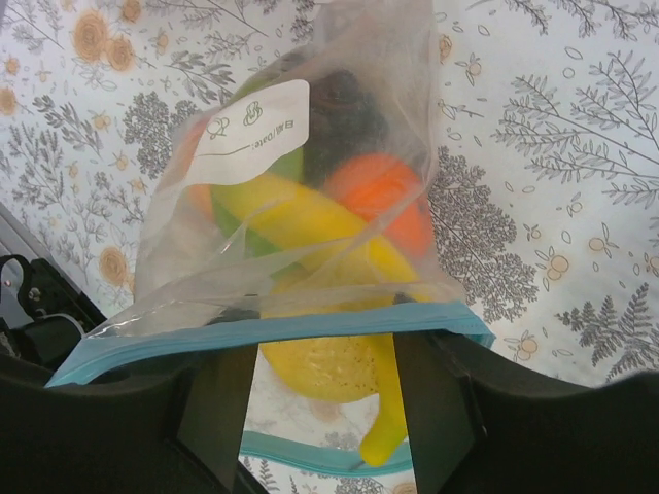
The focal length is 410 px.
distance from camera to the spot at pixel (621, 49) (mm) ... 234
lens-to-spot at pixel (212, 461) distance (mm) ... 90
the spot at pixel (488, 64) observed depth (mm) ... 260
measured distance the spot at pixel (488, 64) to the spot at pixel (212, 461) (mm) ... 272
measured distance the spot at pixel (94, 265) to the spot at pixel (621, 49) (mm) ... 477
